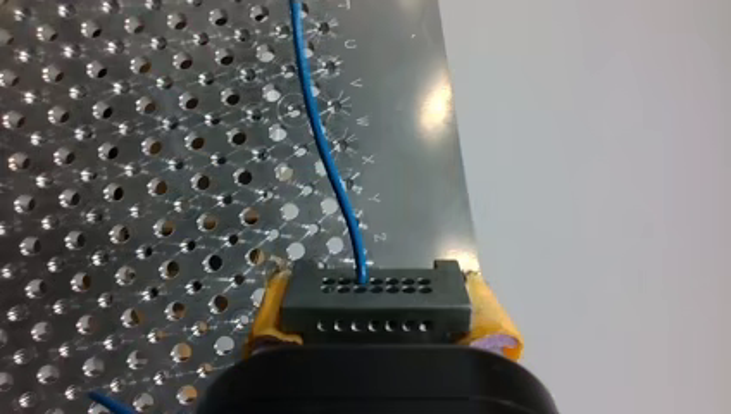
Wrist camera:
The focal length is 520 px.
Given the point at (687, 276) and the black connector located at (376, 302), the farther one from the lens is the point at (687, 276).
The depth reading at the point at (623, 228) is 28.4 centimetres.
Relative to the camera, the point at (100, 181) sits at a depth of 24.7 centimetres.
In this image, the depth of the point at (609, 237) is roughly 28.3 centimetres.
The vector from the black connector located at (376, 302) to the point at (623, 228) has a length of 22.3 centimetres.
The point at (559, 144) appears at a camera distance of 28.1 centimetres.
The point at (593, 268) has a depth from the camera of 28.1 centimetres.
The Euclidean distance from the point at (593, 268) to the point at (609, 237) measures 1.9 centimetres.
